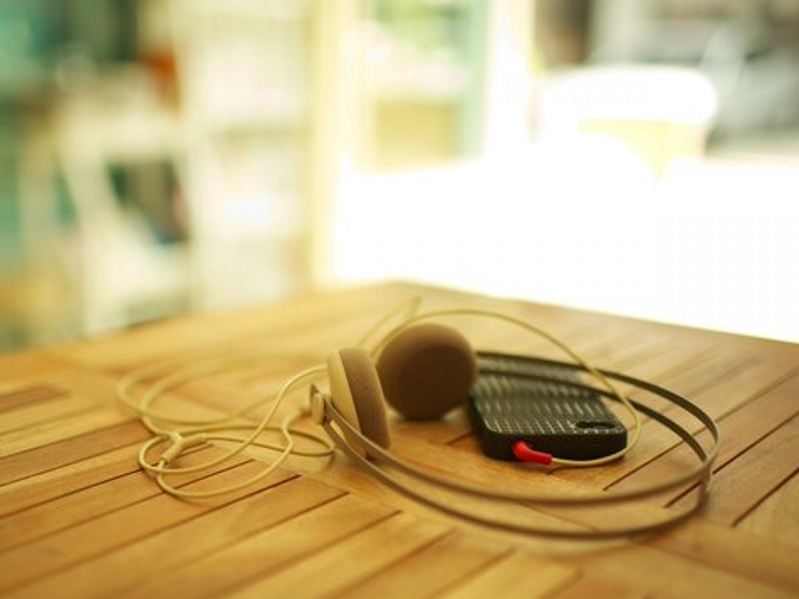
Exceeds 30 mm in width: the gray ear cup located at (427, 371)? Answer: Yes
Along its longest axis, how long is the headphones in mm? Answer: 269 mm
Give me the depth of the black phone located at (539, 410). (Unit: mm) Answer: 669 mm
